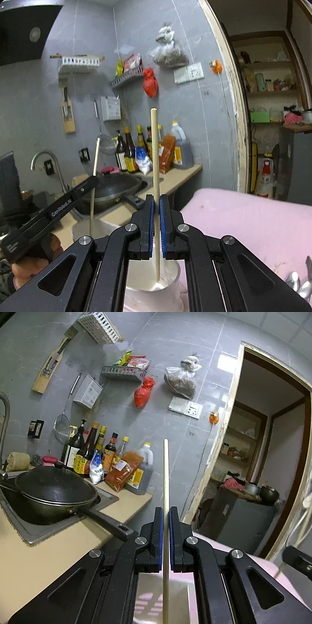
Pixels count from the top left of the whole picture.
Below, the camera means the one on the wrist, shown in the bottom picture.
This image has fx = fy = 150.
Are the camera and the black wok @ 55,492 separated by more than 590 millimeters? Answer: no
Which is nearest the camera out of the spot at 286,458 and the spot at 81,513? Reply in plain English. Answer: Comparing the spot at 286,458 with the spot at 81,513, the nearer to the camera is the spot at 81,513.
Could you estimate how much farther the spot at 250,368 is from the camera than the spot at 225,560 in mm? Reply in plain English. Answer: Seen from the camera, the spot at 250,368 lies further off than the spot at 225,560 by about 1070 millimeters.
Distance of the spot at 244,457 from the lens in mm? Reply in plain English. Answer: From the viewpoint of this photo, the spot at 244,457 is 1840 millimeters away.
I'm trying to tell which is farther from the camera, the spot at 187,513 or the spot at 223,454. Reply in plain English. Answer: Between the spot at 187,513 and the spot at 223,454, the object deeper in the scene is the spot at 223,454.
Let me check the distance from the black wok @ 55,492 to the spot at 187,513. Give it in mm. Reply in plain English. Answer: Taking depth into account, the black wok @ 55,492 and the spot at 187,513 are 642 millimeters apart.
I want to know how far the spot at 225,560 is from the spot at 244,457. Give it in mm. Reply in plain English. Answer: In the real scene, the spot at 225,560 and the spot at 244,457 are separated by 2176 millimeters, point to point.
